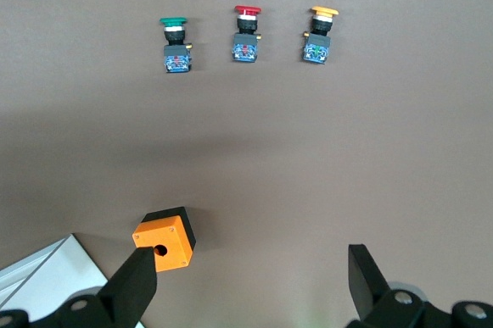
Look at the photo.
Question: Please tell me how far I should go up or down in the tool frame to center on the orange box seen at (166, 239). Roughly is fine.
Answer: Down: 0.15 meters

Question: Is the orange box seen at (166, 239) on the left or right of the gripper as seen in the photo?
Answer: Left

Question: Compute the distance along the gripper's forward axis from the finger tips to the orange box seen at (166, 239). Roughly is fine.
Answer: Approximately 0.34 meters

